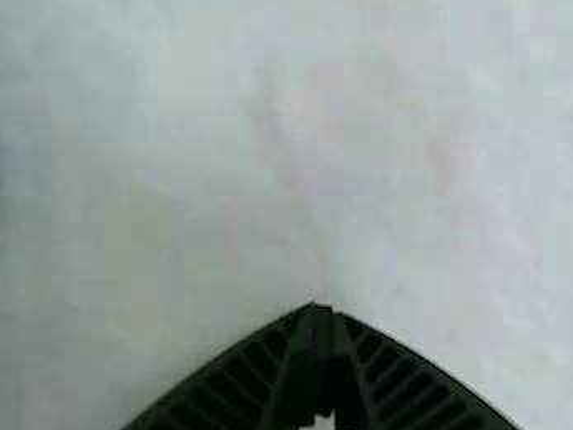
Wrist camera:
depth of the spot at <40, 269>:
13.3 cm
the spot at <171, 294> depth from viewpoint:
13.0 cm
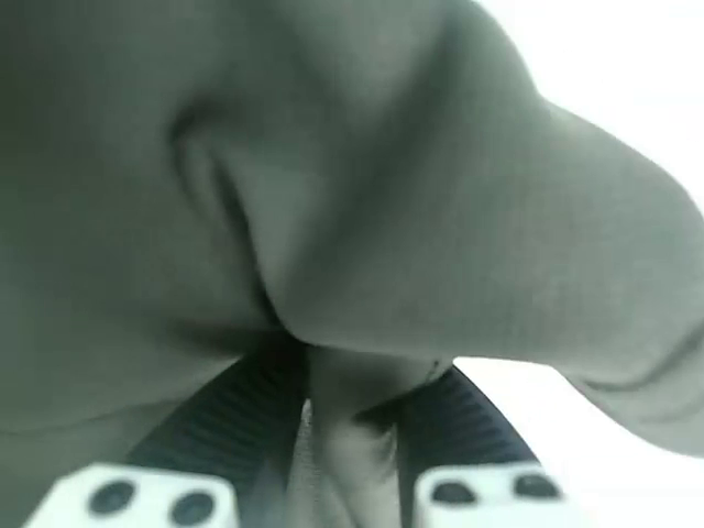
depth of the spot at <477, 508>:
7.2 cm
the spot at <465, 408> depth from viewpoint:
9.7 cm
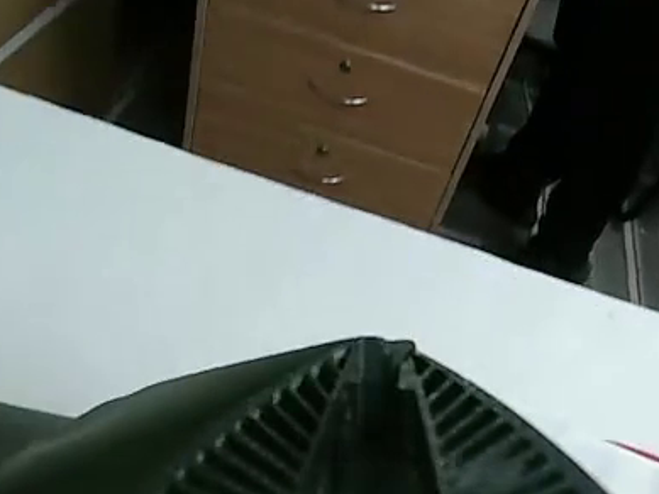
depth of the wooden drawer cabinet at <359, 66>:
137.8 cm
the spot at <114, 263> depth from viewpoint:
49.4 cm
